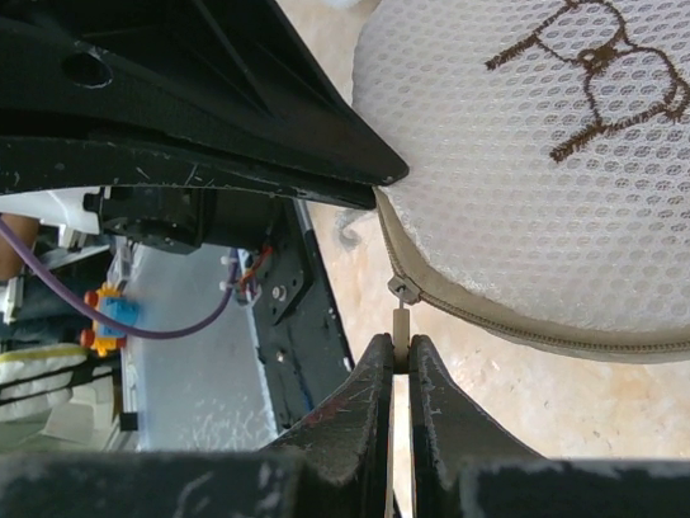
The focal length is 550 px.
Question: Which is the far one, the point at (429, 202) or the point at (251, 339)?
Answer: The point at (251, 339).

Question: What is the distance between the point at (251, 339) and the point at (429, 202), measured point to point?
Answer: Close to 0.412 m.

Question: Along the viewing direction, how far away is the point at (263, 126)?
Answer: The camera is 0.144 m from the point at (263, 126).

Question: Let me know how far beyond the point at (142, 28) the point at (75, 434) sits along the viewing direction.
Answer: By about 3.069 m.

Question: Estimate the real-world distance between the point at (3, 394) and the point at (142, 28).
Answer: 3.223 m or so.

Question: Of the two, the point at (3, 394) and the point at (582, 296), which one is farther back?
Answer: The farther one is the point at (3, 394).

Question: Determine the distance from the point at (75, 434) to the point at (263, 126).
Answer: Somewhere around 3.549 m.

